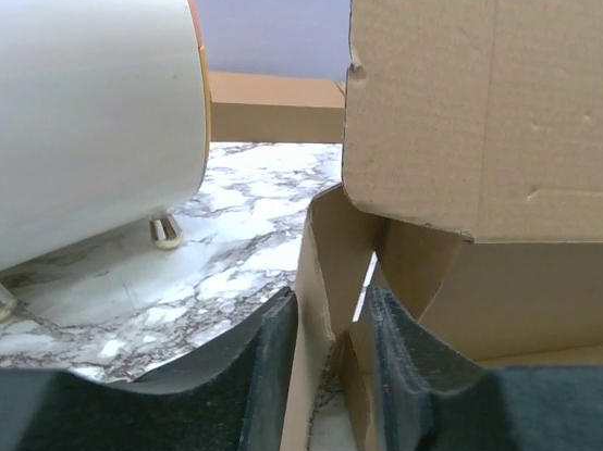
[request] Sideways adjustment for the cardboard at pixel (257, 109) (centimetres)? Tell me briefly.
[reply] Something like 10.1cm to the left.
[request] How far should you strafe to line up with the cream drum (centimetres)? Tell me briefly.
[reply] Maybe 12.5cm to the left.
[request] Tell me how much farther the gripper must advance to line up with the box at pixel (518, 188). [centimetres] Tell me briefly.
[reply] Still 3.0cm.
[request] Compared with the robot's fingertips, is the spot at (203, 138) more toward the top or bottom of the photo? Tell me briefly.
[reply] The spot at (203, 138) is nearer the top of the photo than the robot's fingertips.
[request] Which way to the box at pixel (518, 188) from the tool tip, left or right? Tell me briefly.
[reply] Should be right.
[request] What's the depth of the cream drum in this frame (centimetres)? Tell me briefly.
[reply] Roughly 22.7cm from the viewpoint.
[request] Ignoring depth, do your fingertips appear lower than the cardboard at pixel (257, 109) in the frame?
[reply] Yes.
